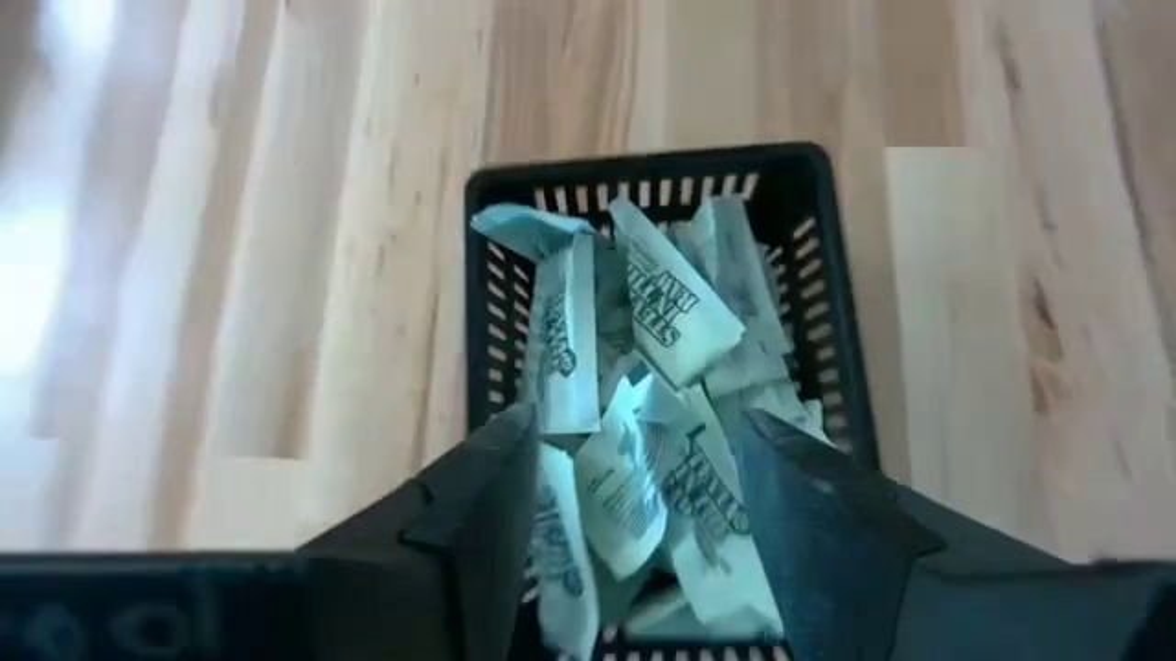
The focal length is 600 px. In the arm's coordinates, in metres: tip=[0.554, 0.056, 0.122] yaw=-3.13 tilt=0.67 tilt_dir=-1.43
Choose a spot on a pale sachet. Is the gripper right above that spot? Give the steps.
Pale sachet: pixel (688, 329)
Going straight down, the gripper lands at: (650, 467)
Gap right in the picture ~ 0.012 m
Gap up in the picture ~ 0.042 m
Picture right, in the arm's axes = (cos(yaw), sin(yaw)) = (cos(-3.13), sin(-3.13)) = (-1.000, -0.012)
Picture up, in the arm's axes = (-sin(yaw), cos(yaw)) = (0.012, -1.000)
Move = gap right * picture right + gap up * picture up = 0.012 * (-1.000, -0.012) + 0.042 * (0.012, -1.000) = (-0.011, -0.042) m
Goal = tip + move = (0.554, 0.056) + (-0.011, -0.042) = (0.543, 0.014) m
Length of the move = sqrt((-0.011)**2 + (-0.042)**2) = 0.043 m
Lined up (within 0.02 m)? 0.043 >= 0.02, so no
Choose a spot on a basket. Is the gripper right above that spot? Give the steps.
Basket: pixel (774, 173)
Going straight down, the gripper lands at: (650, 467)
Gap right in the picture ~ 0.041 m
Gap up in the picture ~ 0.090 m
Picture right, in the arm's axes = (cos(yaw), sin(yaw)) = (cos(-3.13), sin(-3.13)) = (-1.000, -0.012)
Picture up, in the arm's axes = (-sin(yaw), cos(yaw)) = (0.012, -1.000)
Move = gap right * picture right + gap up * picture up = 0.041 * (-1.000, -0.012) + 0.090 * (0.012, -1.000) = (-0.040, -0.090) m
Goal = tip + move = (0.554, 0.056) + (-0.040, -0.090) = (0.514, -0.034) m
Length of the move = sqrt((-0.040)**2 + (-0.090)**2) = 0.098 m
Lined up (within 0.02 m)? 0.098 >= 0.02, so no
